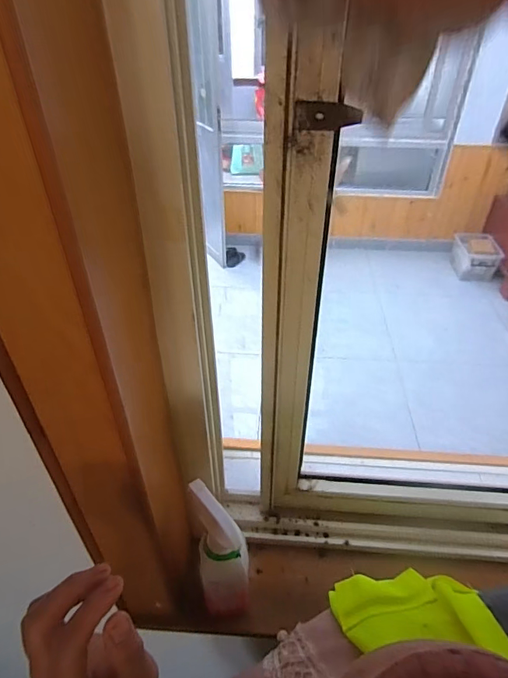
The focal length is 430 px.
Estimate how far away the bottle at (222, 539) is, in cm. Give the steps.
Opposite edges: (199, 479), (217, 615)
Physical span: about 17.9 cm
Apparent span = sqrt((217 - 199)^2 + (615 - 479)^2) = 137 px
Distance from the camera = focal length * physical span / apparent span = 430 * 17.9 / 137 = 56.2 cm
